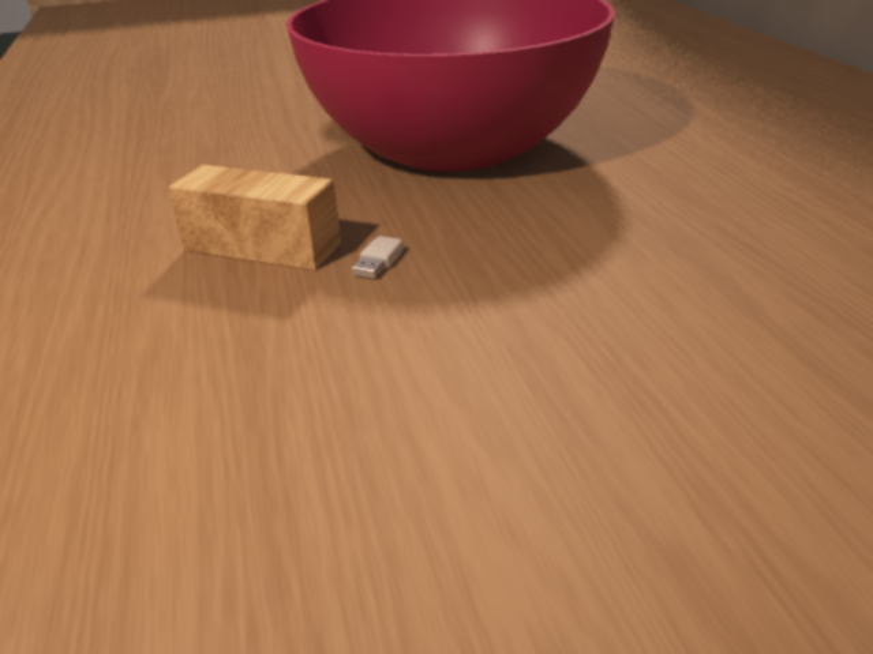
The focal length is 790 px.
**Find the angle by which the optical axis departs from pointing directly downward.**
57 deg

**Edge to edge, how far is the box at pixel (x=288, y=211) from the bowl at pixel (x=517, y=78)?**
6.1 cm

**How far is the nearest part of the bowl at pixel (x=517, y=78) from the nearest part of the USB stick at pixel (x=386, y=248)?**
7.2 cm

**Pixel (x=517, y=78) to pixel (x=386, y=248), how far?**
11.6 cm

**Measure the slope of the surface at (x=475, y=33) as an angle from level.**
69 deg

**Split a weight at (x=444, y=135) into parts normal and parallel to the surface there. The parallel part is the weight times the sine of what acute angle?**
60 deg

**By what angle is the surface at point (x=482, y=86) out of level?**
77 deg

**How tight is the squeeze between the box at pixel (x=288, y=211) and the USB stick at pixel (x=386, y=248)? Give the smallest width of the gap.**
2.0 cm

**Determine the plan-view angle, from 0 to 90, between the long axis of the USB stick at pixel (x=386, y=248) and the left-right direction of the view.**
69 deg

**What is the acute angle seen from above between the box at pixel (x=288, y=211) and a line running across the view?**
20 deg

